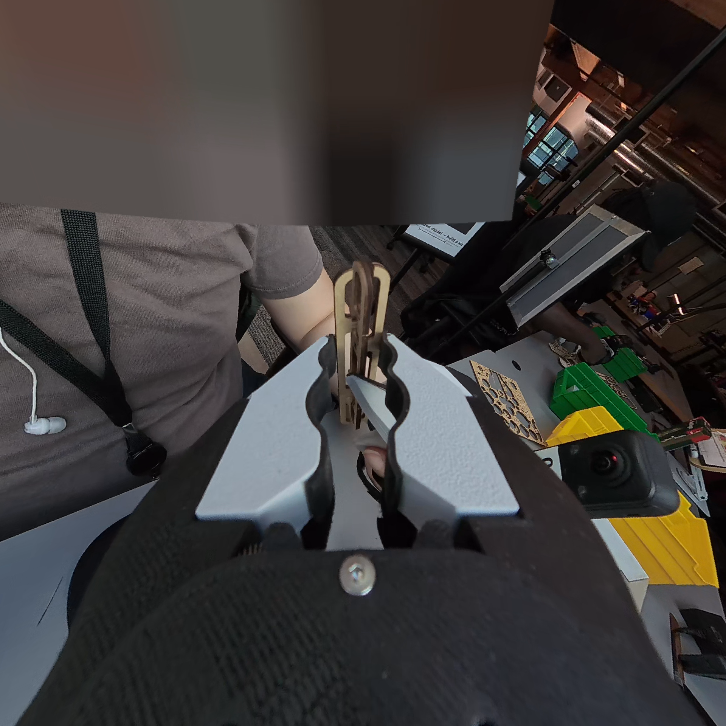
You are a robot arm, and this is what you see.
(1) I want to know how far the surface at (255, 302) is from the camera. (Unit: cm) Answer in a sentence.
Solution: The estimated depth of the surface at (255, 302) from the camera is 57 cm.
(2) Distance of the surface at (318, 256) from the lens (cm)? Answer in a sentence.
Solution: The range from the camera to the surface at (318, 256) is 39 cm.
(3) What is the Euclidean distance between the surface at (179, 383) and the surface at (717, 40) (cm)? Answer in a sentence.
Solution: The vector from the surface at (179, 383) to the surface at (717, 40) has a length of 210 cm.
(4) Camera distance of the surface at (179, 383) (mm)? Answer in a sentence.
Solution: The camera is separated from the surface at (179, 383) by 314 mm.
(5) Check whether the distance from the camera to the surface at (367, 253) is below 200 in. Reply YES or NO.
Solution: YES
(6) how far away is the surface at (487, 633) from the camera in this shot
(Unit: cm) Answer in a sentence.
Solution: From the viewpoint of this photo, the surface at (487, 633) is 4 cm away.
